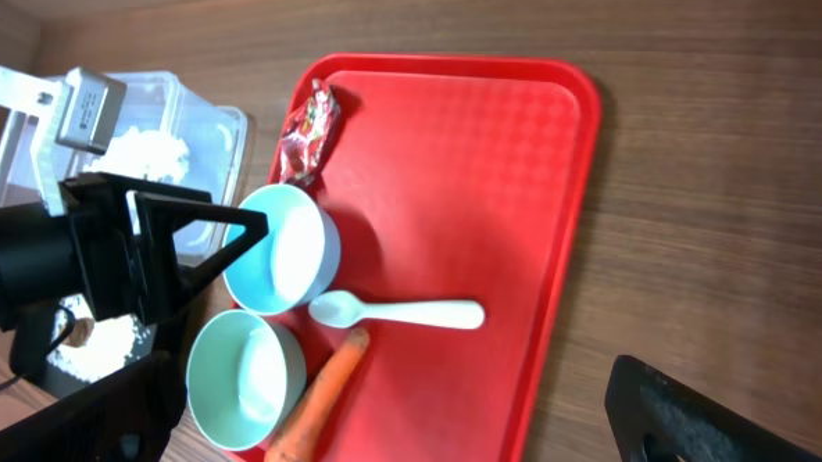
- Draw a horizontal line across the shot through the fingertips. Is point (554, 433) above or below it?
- Point (554, 433) appears below the fingertips in the shot.
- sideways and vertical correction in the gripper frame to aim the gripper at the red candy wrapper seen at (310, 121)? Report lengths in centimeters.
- Shift 8.6 cm to the left and 3.7 cm down.
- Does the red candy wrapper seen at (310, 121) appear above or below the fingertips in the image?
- The red candy wrapper seen at (310, 121) appears above the fingertips in the image.
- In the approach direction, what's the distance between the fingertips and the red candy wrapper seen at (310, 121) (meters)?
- Roughly 0.386 m ahead of the tips.
